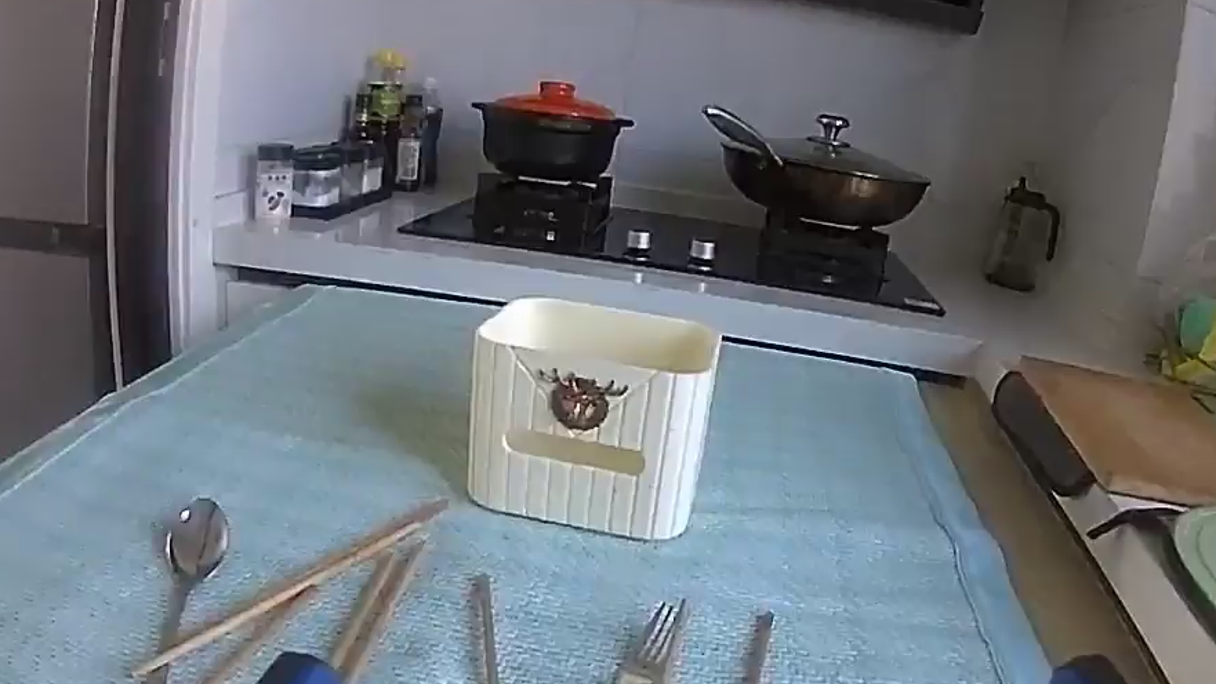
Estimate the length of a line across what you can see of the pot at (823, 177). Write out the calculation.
True size: about 30.3 cm
Edge pixels: (724, 153), (929, 183)
Size in pixels = sqrt((929 - 724)^2 + (183 - 153)^2) = 207 px
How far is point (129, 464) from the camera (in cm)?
55.3
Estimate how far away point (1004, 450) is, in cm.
85.4
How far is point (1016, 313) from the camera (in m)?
1.217
